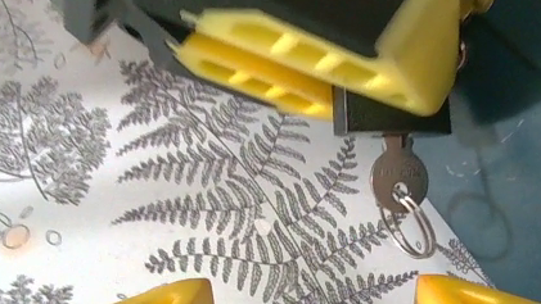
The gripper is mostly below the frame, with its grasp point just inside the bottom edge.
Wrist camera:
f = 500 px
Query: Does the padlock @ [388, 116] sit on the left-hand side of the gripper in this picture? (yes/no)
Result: no
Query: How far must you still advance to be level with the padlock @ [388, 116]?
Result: about 0.041m
